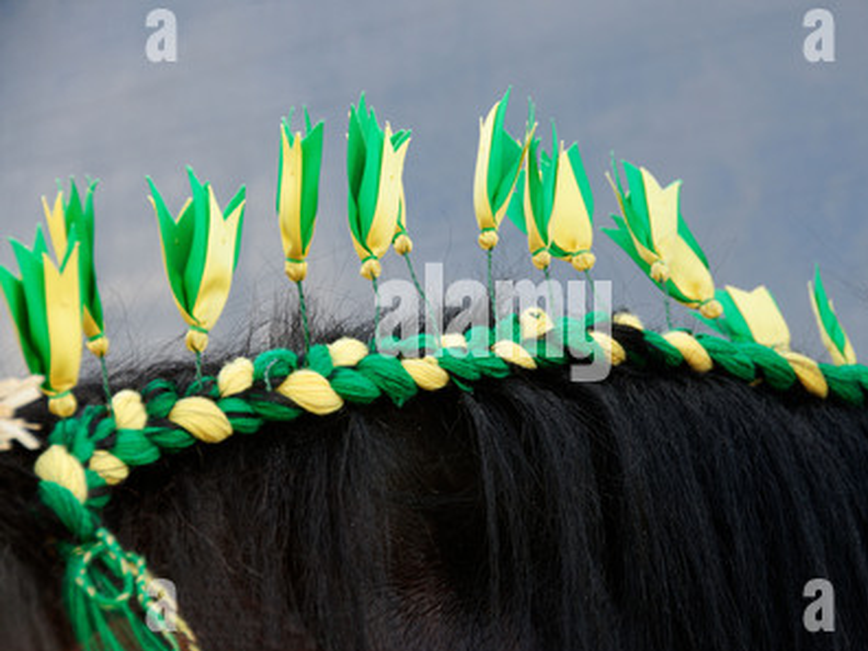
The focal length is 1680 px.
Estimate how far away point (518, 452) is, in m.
0.962
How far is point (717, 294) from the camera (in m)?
1.124
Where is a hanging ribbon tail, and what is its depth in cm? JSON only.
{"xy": [121, 603], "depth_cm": 83.9}
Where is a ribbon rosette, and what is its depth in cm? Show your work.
Position in the image: (200, 255)
Opposite edges: (191, 169), (200, 353)
Size in the image = √((200 − 191)² + (353 − 169)²) = 184 px
True size ≈ 10.5 cm
Depth = focal length × true size ÷ size in the image = 1680 × 10.5 ÷ 184 = 95.9 cm
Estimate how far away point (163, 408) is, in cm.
91.5
